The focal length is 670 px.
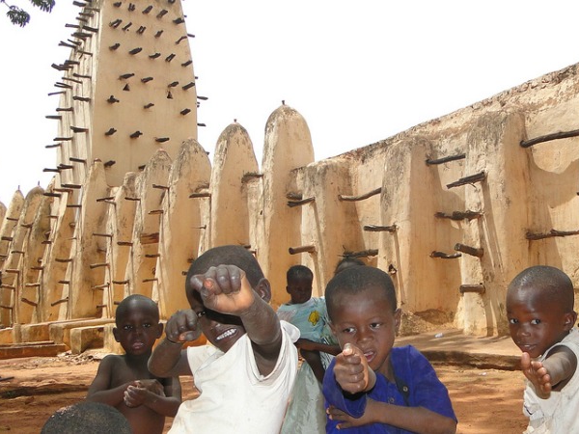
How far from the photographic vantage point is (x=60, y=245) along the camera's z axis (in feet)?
62.0

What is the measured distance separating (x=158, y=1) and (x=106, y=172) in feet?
19.2

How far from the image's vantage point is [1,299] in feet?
71.4

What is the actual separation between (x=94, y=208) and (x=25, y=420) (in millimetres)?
12484

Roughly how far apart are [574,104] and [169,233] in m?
8.78

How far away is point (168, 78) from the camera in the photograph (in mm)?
21089

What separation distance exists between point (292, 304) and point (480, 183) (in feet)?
15.5

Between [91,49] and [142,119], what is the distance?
2.59 metres

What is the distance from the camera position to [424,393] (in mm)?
2062

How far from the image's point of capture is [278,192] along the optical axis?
12.1 meters

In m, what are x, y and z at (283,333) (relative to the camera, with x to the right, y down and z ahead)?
(-0.02, 0.33, 1.93)

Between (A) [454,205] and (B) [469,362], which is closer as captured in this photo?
(B) [469,362]

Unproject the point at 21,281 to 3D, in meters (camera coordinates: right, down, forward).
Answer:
(-7.95, 1.91, 20.68)

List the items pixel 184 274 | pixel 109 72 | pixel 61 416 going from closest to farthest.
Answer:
1. pixel 61 416
2. pixel 184 274
3. pixel 109 72

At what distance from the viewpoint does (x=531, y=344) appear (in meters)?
2.35

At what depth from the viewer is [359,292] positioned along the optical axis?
2.05 m

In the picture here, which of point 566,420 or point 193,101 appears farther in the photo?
point 193,101

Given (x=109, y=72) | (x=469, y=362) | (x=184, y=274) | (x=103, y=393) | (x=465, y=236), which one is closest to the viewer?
(x=103, y=393)

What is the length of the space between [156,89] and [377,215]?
12034mm

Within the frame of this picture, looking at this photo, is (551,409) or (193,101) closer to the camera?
(551,409)

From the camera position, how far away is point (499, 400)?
539cm

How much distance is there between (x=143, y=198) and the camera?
15547mm

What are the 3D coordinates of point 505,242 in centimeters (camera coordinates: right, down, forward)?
(267, 32, 813)
